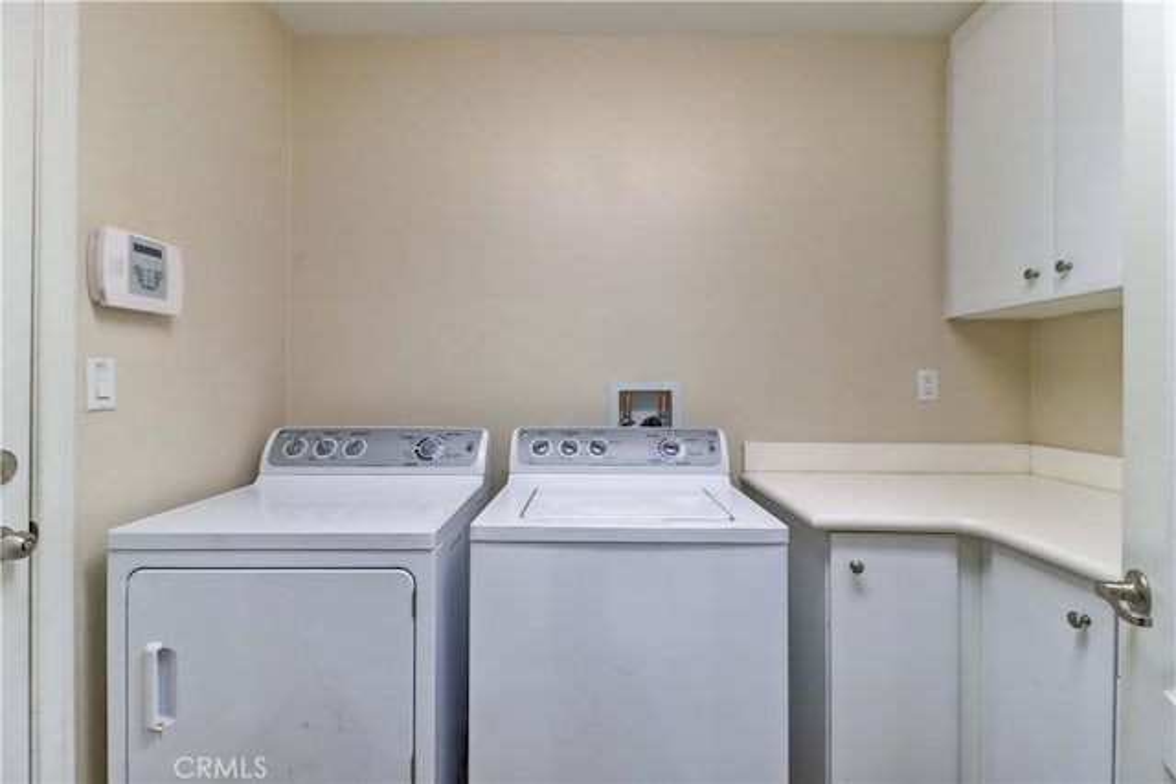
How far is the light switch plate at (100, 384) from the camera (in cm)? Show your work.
Opposite edges: (100, 357), (100, 411)
Real span ≈ 11.4 cm
Span in the image = 411 − 357 = 54 px
Focal length ≈ 590 px
Distance = focal length × real span ÷ span in the image = 590 × 11.4 ÷ 54 = 124.6 cm
